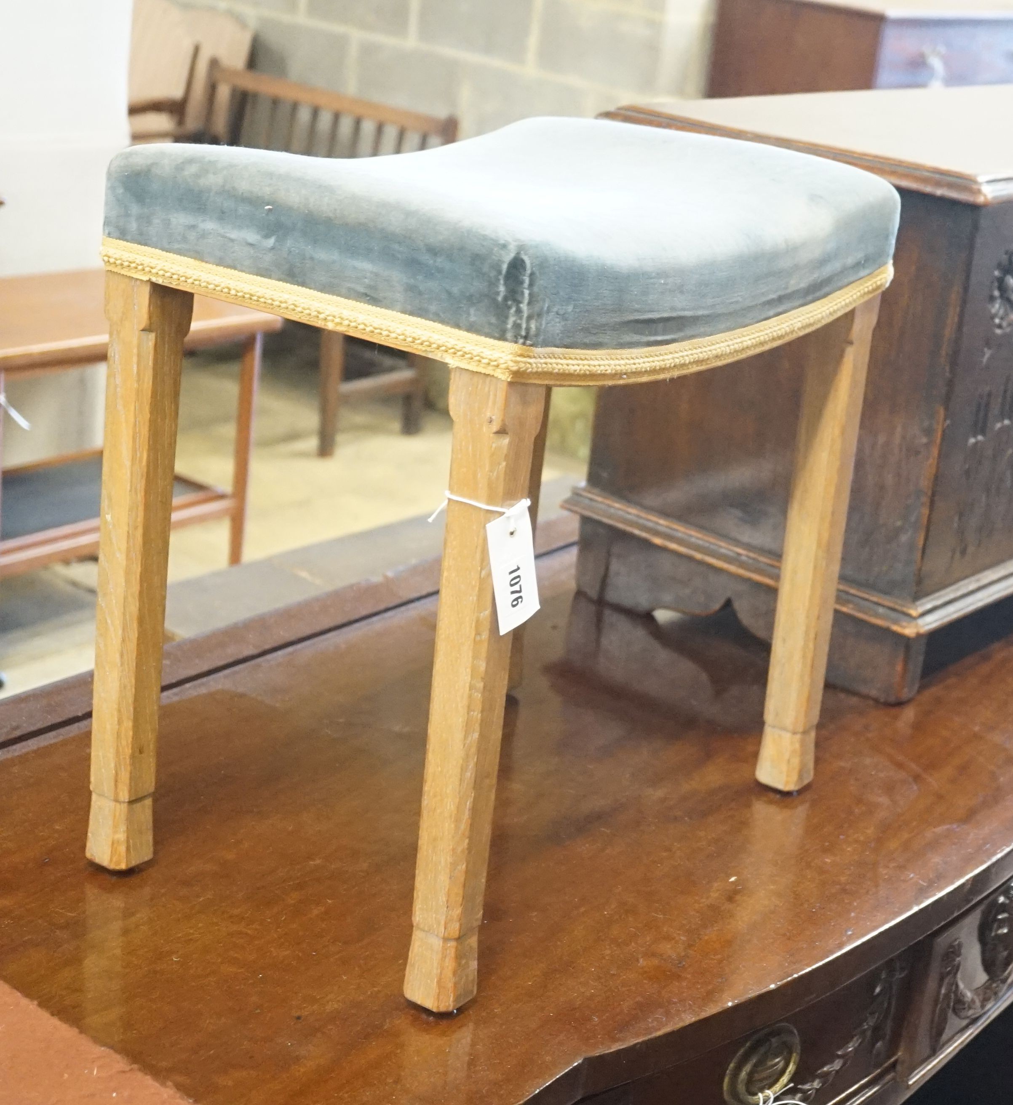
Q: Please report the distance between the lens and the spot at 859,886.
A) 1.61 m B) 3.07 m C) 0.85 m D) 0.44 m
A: A) 1.61 m
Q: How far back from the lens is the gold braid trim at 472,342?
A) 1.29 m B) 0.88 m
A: A) 1.29 m
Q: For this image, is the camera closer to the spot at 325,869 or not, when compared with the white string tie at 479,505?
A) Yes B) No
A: B) No
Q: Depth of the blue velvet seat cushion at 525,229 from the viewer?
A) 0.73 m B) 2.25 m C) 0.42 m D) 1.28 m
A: D) 1.28 m
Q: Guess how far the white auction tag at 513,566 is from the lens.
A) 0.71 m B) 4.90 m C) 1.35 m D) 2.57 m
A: C) 1.35 m
